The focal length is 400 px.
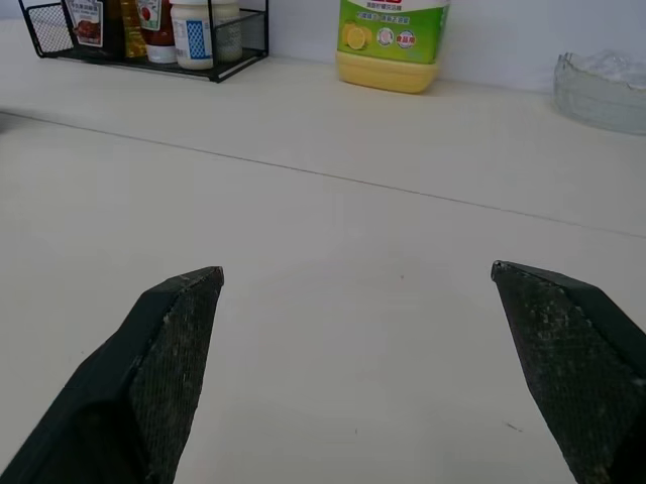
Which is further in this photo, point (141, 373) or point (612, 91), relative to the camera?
point (612, 91)

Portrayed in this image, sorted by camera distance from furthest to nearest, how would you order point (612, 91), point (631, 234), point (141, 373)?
point (612, 91), point (631, 234), point (141, 373)

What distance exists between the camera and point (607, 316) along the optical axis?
0.069 metres

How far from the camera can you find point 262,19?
2.128 feet

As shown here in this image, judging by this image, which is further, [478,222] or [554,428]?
[478,222]

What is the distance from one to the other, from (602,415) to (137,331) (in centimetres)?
7.8

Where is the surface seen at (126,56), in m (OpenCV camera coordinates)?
(-0.293, -0.283, 0.601)

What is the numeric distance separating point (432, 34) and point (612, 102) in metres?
0.229

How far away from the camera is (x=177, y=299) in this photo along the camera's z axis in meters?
0.075

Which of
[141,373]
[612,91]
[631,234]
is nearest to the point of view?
[141,373]

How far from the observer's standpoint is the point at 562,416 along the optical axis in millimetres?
74

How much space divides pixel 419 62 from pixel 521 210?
304 millimetres

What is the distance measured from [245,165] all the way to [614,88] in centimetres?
44.2

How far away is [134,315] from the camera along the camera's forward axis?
7.1 cm

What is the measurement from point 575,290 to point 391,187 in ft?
0.831

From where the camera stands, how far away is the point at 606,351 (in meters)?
0.064

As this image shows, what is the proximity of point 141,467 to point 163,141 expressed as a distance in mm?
356

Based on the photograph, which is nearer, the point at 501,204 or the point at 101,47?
the point at 501,204

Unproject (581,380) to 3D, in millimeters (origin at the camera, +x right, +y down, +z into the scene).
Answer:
(47, 25, 69)

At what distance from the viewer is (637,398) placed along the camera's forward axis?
58 millimetres

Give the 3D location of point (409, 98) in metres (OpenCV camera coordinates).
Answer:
(0.124, -0.195, 0.537)

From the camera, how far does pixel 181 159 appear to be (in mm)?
341

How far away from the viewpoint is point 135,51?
608 mm
